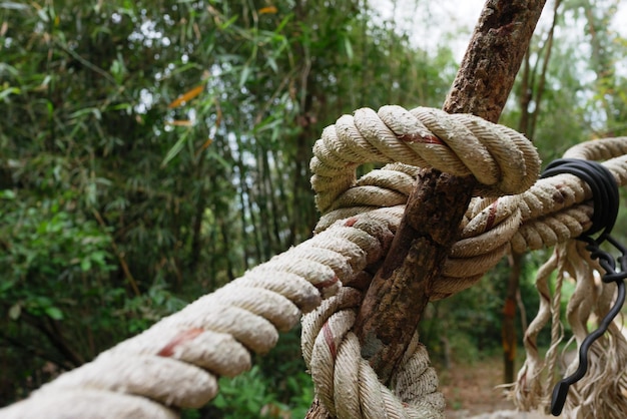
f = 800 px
What's the depth of the rope knot in this frame, in inches?
Answer:
About 22.8 inches.
How much does the black wire measure along its longest side, in inches?
Answer:
About 10.5 inches.
Please tell me the depth of the black wire as seen from the camera. (in inches)
Answer:
About 32.7 inches.
